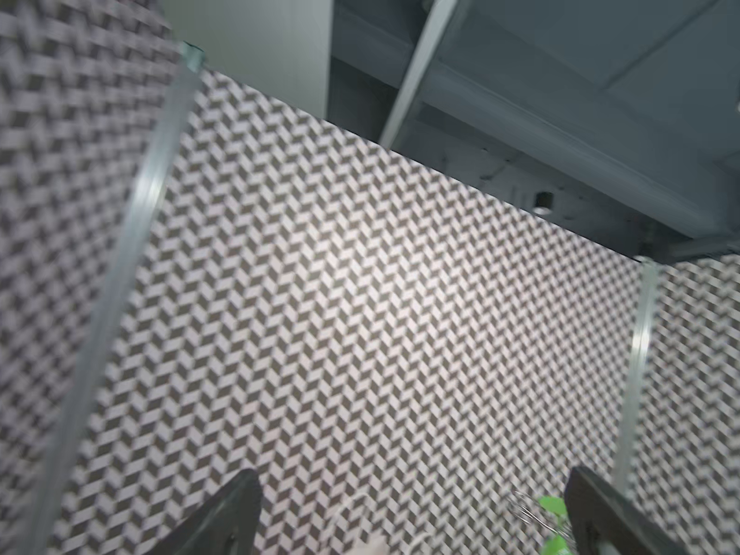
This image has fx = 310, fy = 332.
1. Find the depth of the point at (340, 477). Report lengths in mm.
612
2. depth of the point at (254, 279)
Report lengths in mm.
618
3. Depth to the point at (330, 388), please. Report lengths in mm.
627
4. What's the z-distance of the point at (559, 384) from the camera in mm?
740
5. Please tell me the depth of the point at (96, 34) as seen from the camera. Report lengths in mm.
419
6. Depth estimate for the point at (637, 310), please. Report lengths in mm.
812
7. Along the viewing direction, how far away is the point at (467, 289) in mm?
715
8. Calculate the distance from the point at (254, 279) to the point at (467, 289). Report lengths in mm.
461
